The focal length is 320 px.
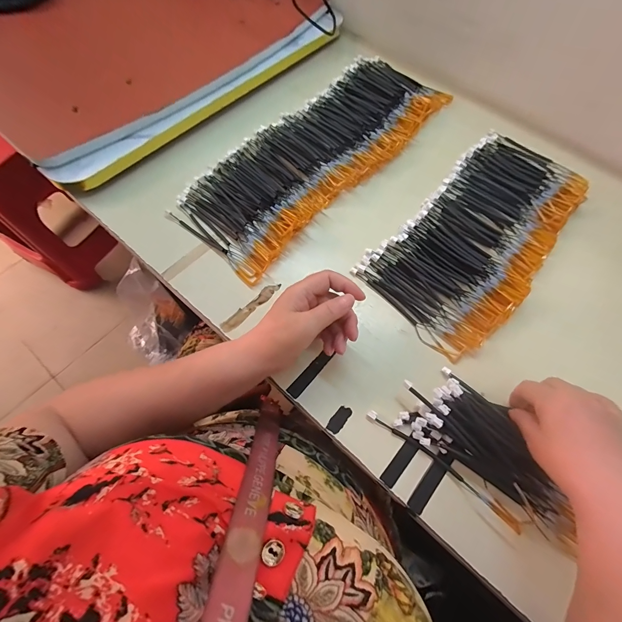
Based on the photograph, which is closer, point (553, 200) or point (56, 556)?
point (56, 556)

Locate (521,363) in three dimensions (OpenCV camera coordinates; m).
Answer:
(0.246, 0.061, 0.369)

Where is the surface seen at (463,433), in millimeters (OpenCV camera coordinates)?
(150, 120, 310)

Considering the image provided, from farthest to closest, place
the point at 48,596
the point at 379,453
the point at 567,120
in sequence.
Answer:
the point at 567,120 > the point at 379,453 > the point at 48,596

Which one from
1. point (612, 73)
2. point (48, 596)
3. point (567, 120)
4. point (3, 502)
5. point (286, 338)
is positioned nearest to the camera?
point (48, 596)

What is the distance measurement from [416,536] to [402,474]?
18.44 inches

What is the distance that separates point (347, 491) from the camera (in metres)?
0.304

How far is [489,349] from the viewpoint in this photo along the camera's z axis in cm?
37.3

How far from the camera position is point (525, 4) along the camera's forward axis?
468 millimetres

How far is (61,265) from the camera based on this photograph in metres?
1.115

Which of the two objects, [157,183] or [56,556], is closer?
[56,556]

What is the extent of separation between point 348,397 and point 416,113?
0.457 meters

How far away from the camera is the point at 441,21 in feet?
1.777

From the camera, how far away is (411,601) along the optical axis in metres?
0.204

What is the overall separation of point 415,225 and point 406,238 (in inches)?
0.90

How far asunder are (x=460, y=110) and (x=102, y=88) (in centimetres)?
98.0

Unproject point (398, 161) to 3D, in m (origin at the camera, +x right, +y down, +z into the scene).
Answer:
(0.136, -0.232, 0.492)

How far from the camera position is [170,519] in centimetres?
19.4

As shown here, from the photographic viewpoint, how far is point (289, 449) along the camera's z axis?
313 millimetres

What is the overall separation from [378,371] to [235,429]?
167mm

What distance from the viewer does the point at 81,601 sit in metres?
0.154

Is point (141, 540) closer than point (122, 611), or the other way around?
point (122, 611)

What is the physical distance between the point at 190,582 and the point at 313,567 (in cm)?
7.5
